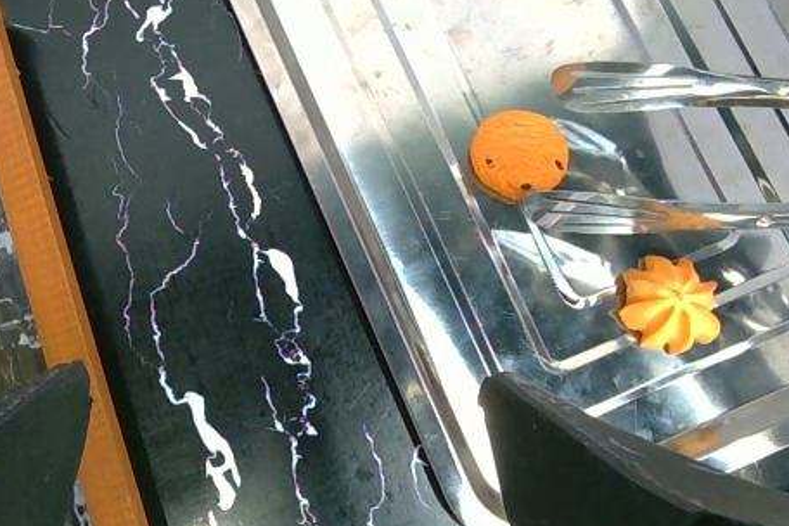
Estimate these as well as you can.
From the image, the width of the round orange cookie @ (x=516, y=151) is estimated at 0.043 m.
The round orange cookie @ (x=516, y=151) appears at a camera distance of 0.302 m.
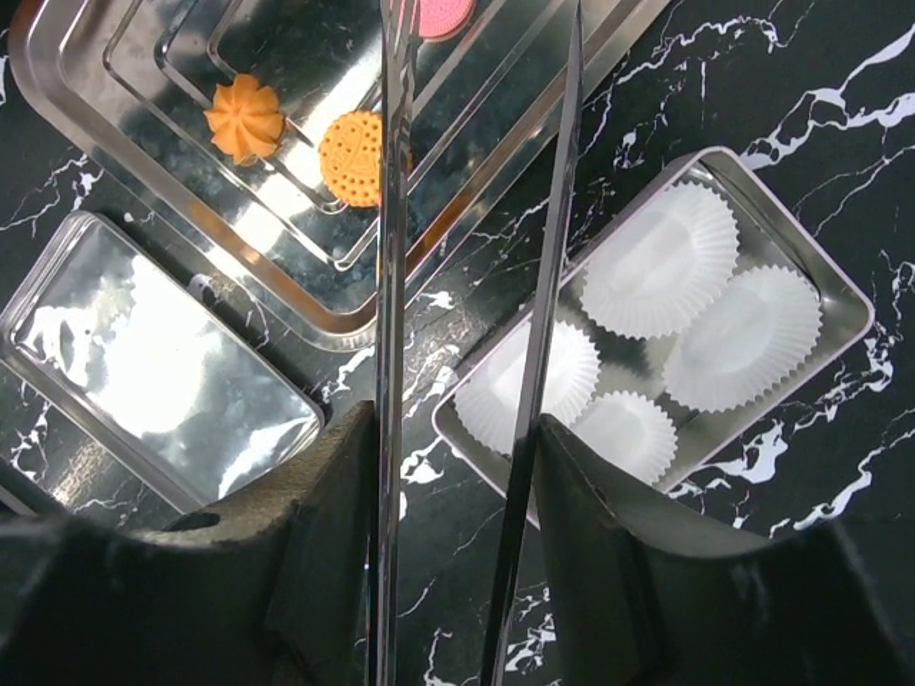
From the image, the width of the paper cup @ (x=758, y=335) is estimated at 0.051 m.
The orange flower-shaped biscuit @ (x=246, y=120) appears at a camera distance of 0.295 m.
